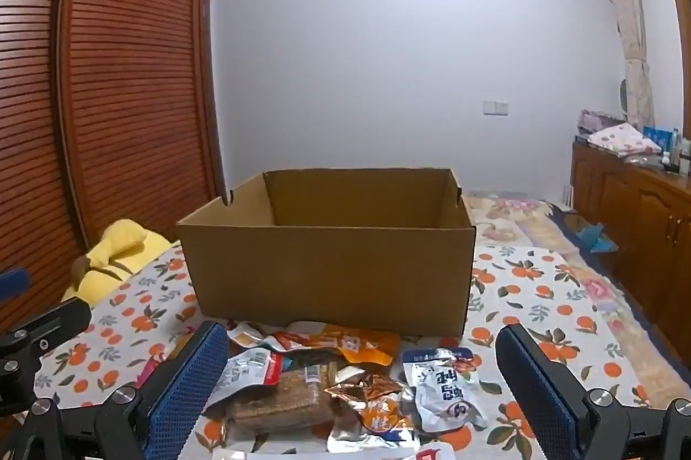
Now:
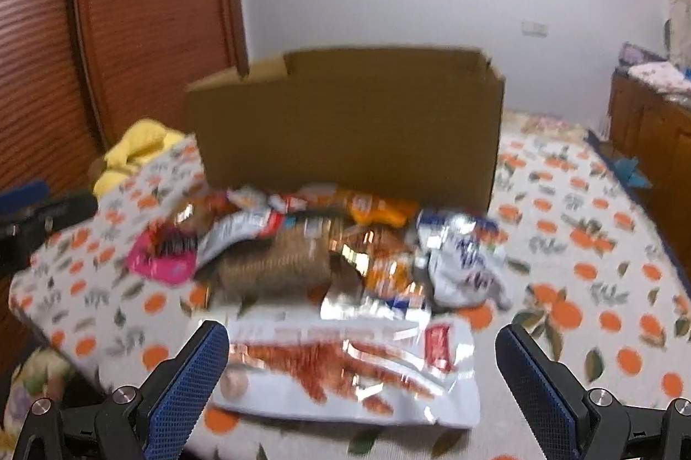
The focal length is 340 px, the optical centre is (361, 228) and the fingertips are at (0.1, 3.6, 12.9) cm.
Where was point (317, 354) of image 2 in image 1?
out of view
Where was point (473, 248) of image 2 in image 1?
[452, 381]
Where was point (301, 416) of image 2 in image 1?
out of view
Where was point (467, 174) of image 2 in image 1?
[443, 308]
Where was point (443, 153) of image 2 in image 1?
[420, 293]
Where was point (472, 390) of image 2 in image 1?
out of view
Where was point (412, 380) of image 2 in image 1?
out of view
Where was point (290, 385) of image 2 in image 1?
out of view
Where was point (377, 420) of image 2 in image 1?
out of view
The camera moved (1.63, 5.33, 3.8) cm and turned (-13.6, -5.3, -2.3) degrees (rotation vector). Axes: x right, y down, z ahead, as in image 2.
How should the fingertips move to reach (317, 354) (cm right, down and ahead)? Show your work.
Same point in image 1: out of view, so can't triangulate
Depth by eye ≈ 16.8 cm
Right of the camera ≈ -2.3 cm
Down from the camera ≈ 6.6 cm
Offset = (right, down, depth) - fingertips = (-2.3, 6.6, 16.8) - (0.1, 3.6, 12.9) = (-2.4, 3.0, 3.9) cm
Between the fingers? no
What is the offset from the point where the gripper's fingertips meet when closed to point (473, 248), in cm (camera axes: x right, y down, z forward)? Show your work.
Same point in image 1: (452, 381)
Lens distortion: too large to triangulate
Depth by eye ≈ 23.0 cm
Right of the camera ≈ 7.9 cm
Down from the camera ≈ 1.4 cm
Offset = (right, down, depth) - fingertips = (7.9, 1.4, 23.0) - (0.1, 3.6, 12.9) = (7.8, -2.2, 10.1) cm
Between the fingers? no
